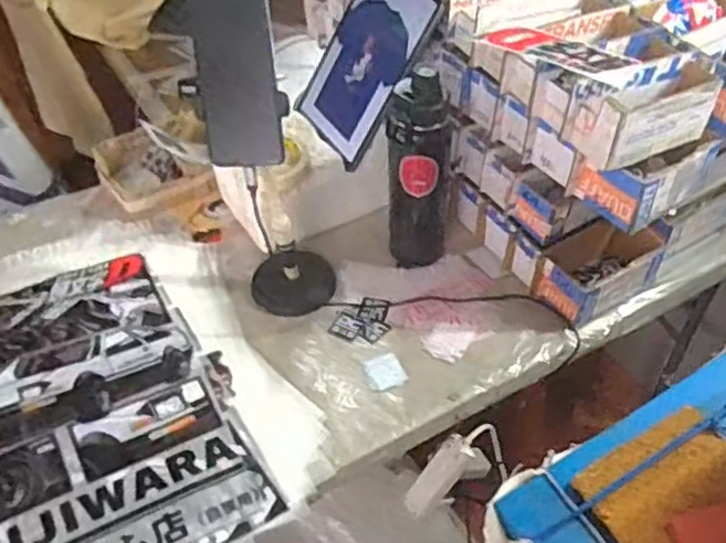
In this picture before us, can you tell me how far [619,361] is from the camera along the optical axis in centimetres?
159.9

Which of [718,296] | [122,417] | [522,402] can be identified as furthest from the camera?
[522,402]

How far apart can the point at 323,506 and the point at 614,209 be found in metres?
0.647

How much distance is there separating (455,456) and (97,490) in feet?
1.348

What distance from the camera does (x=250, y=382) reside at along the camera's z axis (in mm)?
871

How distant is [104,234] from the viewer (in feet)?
3.517

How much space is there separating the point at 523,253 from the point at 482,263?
68 mm

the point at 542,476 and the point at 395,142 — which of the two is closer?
the point at 542,476

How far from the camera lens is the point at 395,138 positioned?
86.0cm

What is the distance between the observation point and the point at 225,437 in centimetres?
81.0

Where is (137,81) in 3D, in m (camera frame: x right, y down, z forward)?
(-0.402, -0.346, 1.432)

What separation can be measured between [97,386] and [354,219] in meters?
0.397

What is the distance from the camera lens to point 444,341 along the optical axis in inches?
35.74

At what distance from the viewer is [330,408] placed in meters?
0.841

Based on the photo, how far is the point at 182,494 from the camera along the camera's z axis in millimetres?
762

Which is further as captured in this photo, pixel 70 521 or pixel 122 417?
pixel 122 417

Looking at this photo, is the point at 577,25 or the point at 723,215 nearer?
the point at 577,25

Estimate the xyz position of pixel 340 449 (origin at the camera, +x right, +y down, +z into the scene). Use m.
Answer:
(-0.022, 0.204, 0.801)

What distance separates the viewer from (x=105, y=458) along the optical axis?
2.650 feet

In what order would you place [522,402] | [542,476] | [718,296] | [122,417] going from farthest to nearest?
1. [522,402]
2. [718,296]
3. [122,417]
4. [542,476]

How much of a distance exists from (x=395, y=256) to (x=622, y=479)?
1.776ft

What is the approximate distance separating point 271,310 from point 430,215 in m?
0.251

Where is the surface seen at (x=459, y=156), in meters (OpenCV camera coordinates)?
(0.139, -0.161, 0.998)
